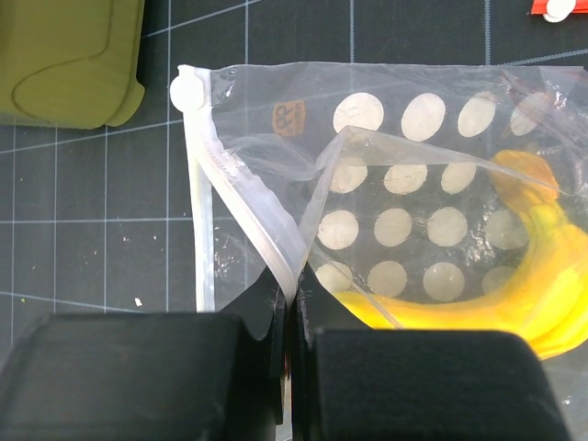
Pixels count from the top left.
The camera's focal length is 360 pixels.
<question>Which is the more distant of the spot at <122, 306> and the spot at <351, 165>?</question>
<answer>the spot at <122, 306></answer>
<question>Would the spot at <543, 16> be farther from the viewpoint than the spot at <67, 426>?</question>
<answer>yes</answer>
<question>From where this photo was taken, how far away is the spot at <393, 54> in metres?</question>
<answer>0.293 meters</answer>
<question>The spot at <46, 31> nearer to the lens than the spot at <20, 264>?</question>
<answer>yes</answer>
